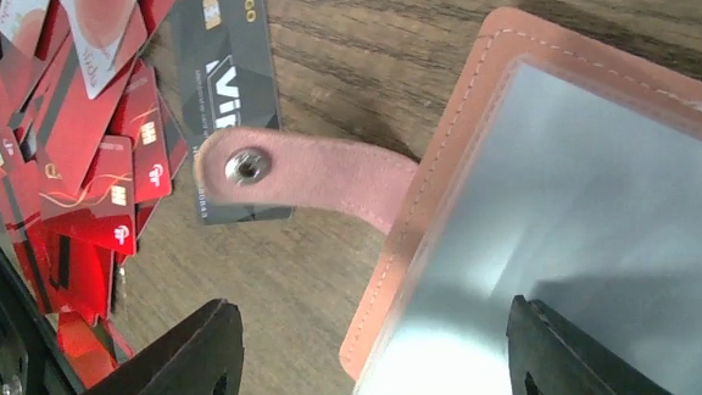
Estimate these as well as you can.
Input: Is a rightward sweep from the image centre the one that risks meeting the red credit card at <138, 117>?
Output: no
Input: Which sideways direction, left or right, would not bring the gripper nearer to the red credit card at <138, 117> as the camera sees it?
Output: right
